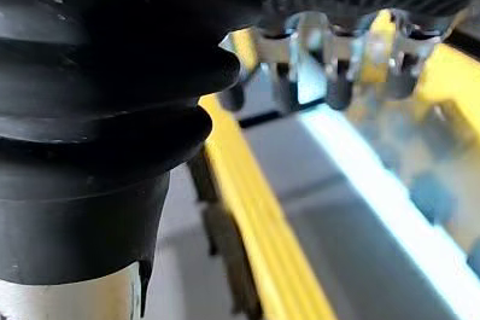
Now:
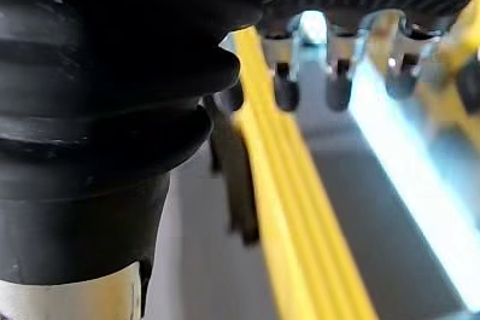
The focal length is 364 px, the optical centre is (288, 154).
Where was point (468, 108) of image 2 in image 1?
[436, 155]
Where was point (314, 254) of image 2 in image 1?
out of view
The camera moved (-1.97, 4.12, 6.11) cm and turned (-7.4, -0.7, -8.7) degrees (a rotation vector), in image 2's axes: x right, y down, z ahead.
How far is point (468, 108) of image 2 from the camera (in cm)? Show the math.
Match in image 1: (436, 155)
Lens distortion: small
Without the rotation = (436, 155) rotated by (7.4, 0.7, 8.7) degrees = (444, 131)
Shift in x = 444 - 468 = -24 px
Pixels from centre = 444 - 288 = 156 px
Depth = (focal length * move right - pixels from centre * move ahead) / shift = (364 * (-1.97) - 156 * 6.11) / (-24) = (-717.08 - 953.16) / (-24) = -1670.24 / (-24) = 69.6 cm
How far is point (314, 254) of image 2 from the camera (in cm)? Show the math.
Match in image 1: out of view, so can't triangulate
Estimated depth ≈ 29.9 cm
